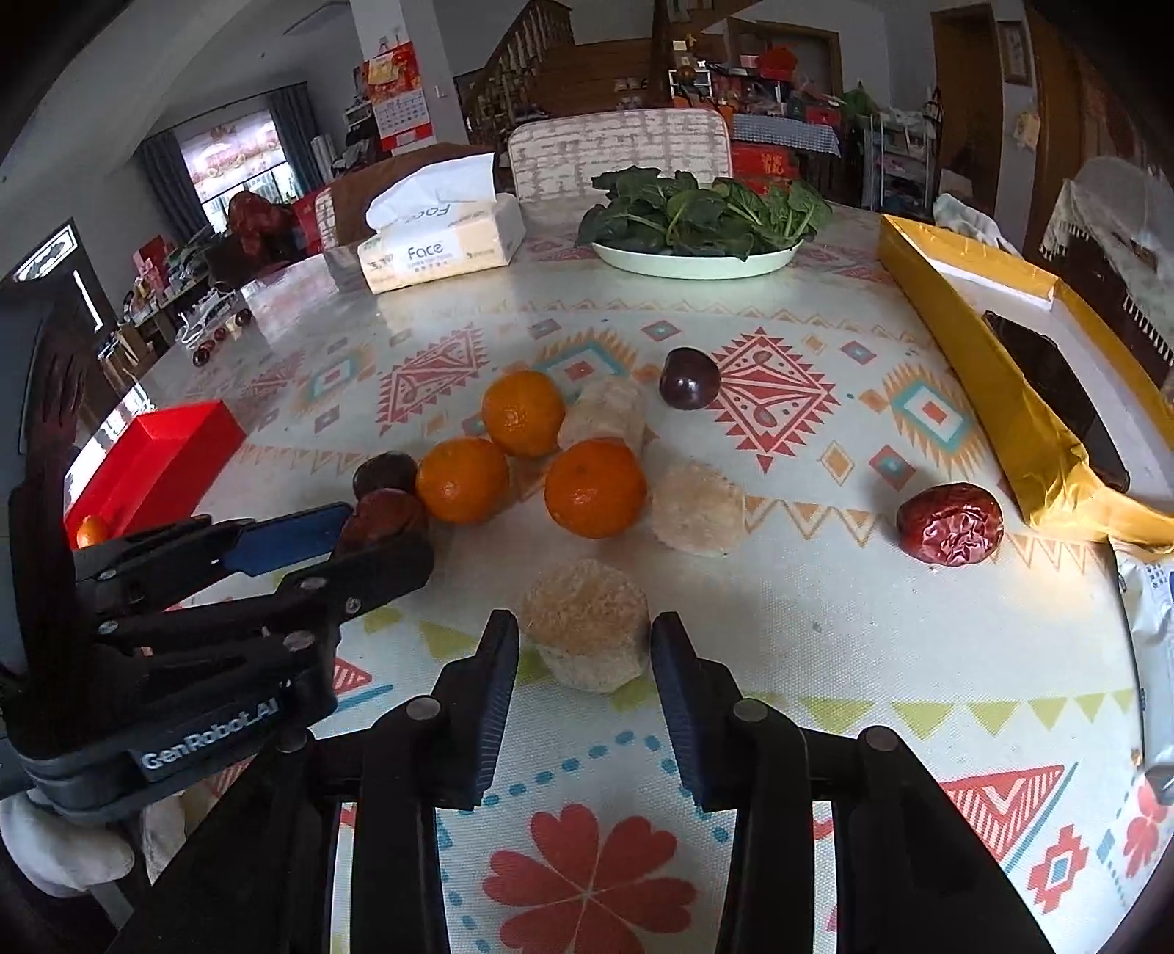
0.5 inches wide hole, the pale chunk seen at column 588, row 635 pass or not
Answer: No.
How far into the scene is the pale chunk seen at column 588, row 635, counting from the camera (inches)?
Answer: 4.2 inches.
